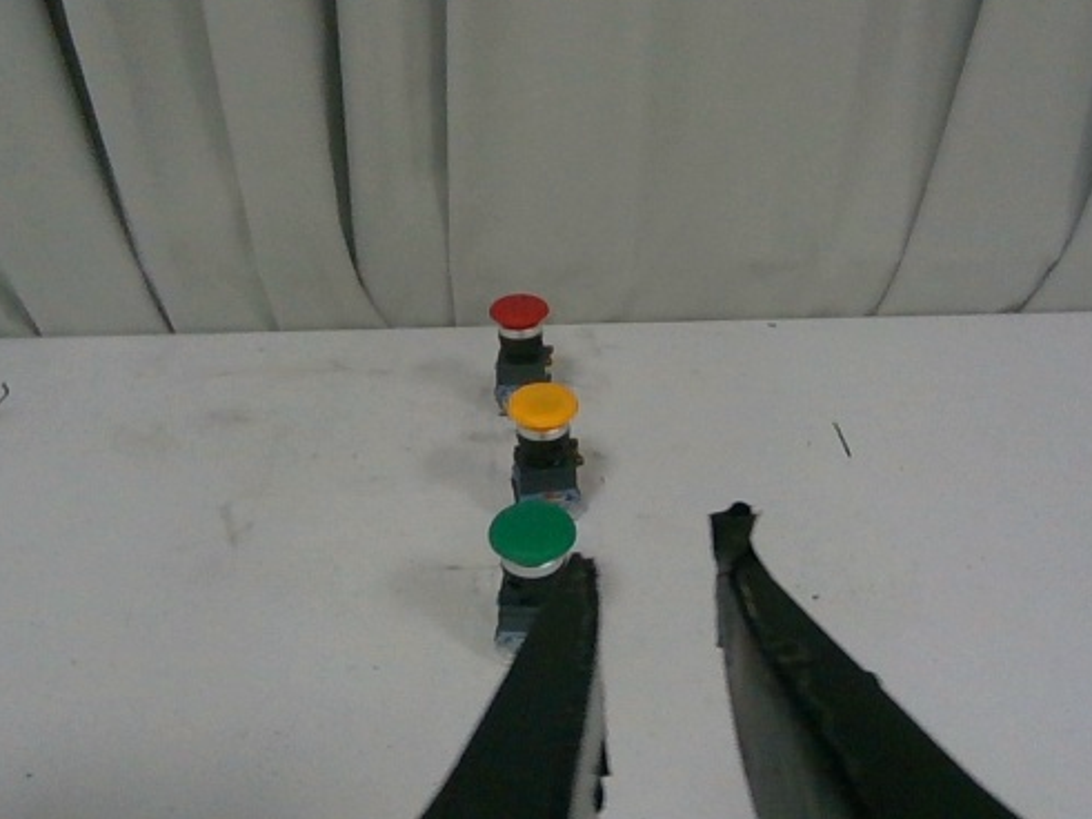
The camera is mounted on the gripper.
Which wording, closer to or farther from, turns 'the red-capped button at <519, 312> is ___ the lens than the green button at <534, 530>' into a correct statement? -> farther from
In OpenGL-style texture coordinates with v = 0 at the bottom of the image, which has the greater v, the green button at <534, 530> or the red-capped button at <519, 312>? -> the red-capped button
